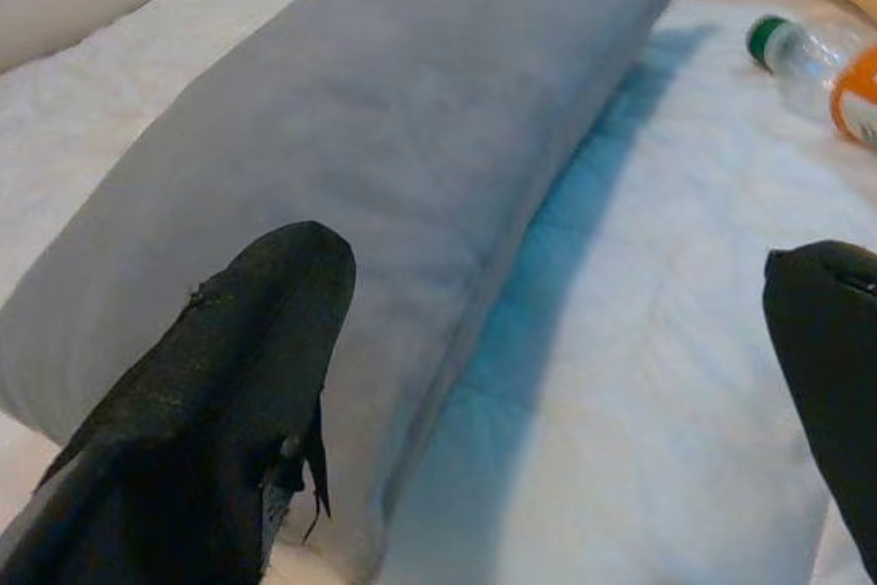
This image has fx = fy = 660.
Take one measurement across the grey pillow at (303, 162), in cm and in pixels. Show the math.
Physical size ≈ 18.1 cm
Endpoints: (178, 98), (508, 267)
Size in pixels = √((508 − 178)² + (267 − 98)²) = 371 px
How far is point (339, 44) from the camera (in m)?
0.303
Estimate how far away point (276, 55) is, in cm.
30.9
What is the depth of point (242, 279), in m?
0.078
